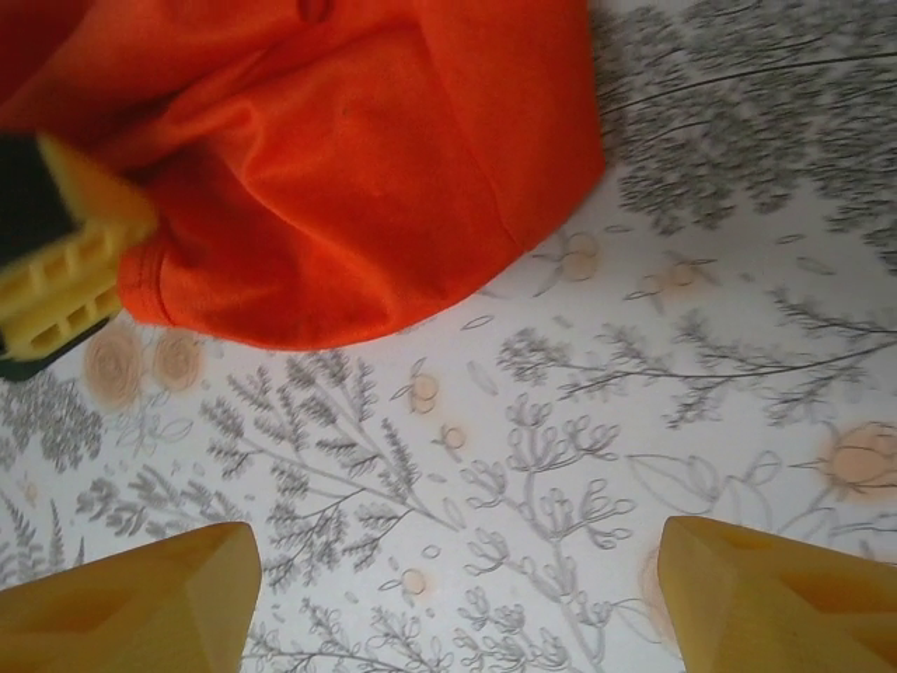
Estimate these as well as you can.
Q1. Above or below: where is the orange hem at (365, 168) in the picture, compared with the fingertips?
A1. above

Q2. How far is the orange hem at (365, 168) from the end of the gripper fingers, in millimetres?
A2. 127 millimetres

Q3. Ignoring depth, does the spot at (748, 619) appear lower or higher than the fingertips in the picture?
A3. lower

